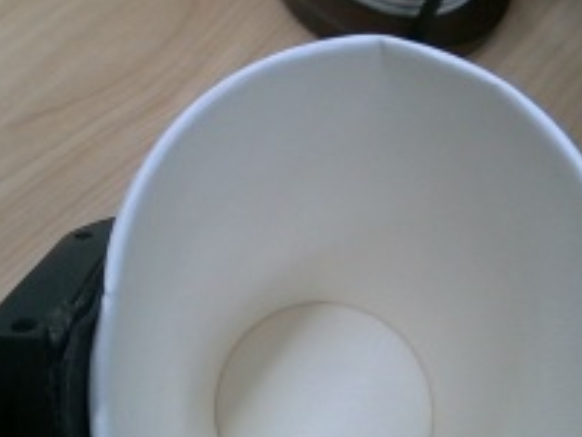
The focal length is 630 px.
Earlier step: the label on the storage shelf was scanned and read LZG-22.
<question>What's the distance from my viewpoint to the white paper cup at [369, 337] in inches?</question>
<answer>Approx. 5.7 in.</answer>
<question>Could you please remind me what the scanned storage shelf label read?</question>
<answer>The storage shelf label read LZG-22.</answer>
<question>Find the distance between the point at [557, 409] and the white paper cup at [369, 337]. (in inches)</question>
<answer>Approx. 2.4 in.</answer>
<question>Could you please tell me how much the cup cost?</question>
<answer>Can't tell from the photo</answer>
<question>distance camera the point at [557, 409]
(in inches)</question>
<answer>Approx. 3.4 in.</answer>
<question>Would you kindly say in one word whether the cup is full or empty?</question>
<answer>Empty</answer>
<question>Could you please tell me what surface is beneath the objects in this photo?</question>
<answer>A light wood-grain surface</answer>
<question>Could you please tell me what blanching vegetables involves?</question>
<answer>Brief boiling, then rapid cooling</answer>
